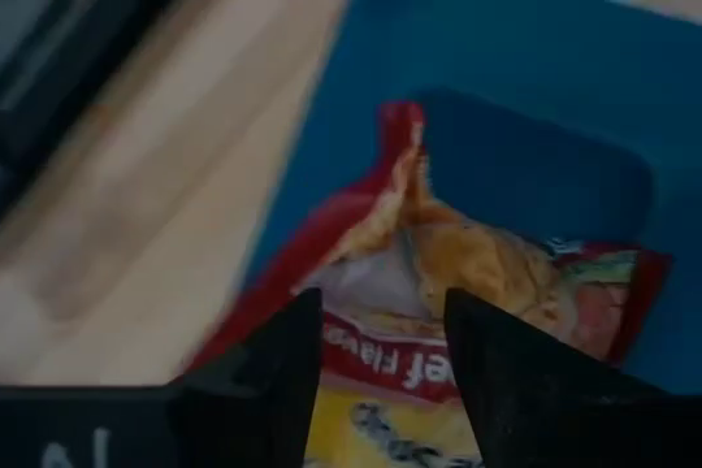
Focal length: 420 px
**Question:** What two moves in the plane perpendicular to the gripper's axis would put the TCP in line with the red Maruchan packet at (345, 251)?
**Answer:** 0.012 metres to the left, then 0.014 metres up.

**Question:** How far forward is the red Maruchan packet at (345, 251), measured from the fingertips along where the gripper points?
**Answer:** Approx. 0.008 metres.

